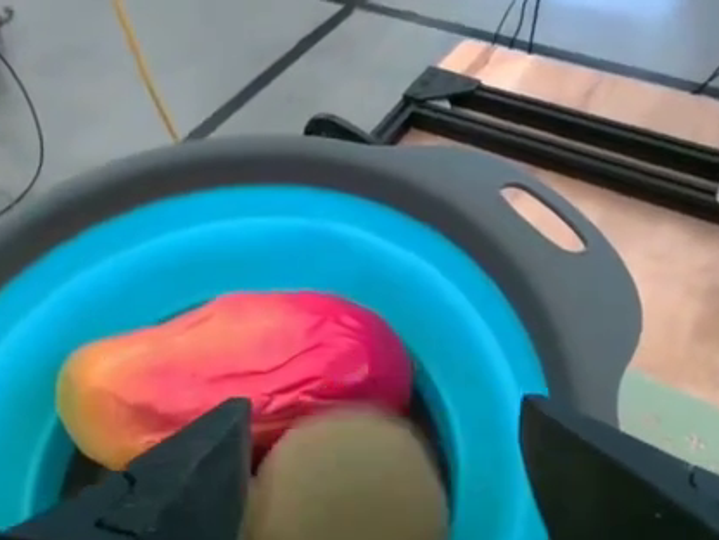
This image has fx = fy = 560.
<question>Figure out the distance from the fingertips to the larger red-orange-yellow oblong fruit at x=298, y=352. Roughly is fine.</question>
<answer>7 centimeters</answer>
